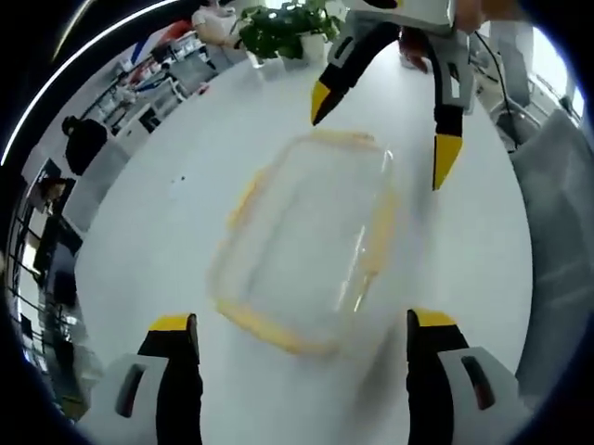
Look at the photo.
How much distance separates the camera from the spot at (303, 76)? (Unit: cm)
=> 45.3 centimeters.
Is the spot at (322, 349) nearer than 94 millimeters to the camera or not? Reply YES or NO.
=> NO.
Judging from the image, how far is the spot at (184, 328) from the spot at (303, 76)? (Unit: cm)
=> 61.1 centimeters.
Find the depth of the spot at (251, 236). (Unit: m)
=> 0.226 meters.
